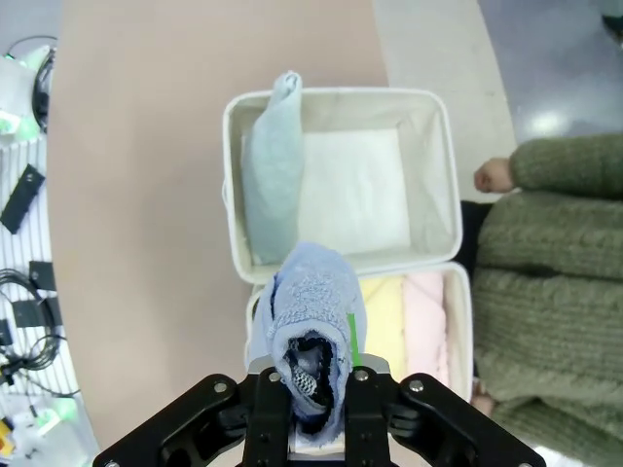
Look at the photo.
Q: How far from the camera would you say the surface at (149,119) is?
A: Approx. 49.2 centimetres.
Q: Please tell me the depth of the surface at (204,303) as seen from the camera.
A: Approx. 51.1 centimetres.
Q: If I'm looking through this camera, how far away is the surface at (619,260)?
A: Approx. 30.3 centimetres.
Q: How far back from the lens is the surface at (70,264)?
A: Approx. 47.7 centimetres.
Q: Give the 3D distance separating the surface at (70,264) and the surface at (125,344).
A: Approx. 15.8 centimetres.
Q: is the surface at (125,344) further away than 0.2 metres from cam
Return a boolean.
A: True
